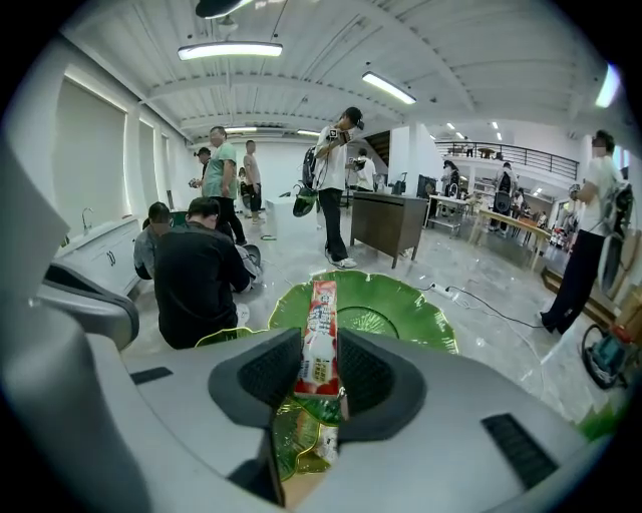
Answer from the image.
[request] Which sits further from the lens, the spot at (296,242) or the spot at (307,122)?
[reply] the spot at (307,122)
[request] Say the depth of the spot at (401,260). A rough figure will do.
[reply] 1.7 metres
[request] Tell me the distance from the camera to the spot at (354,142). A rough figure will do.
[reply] 4.5 metres
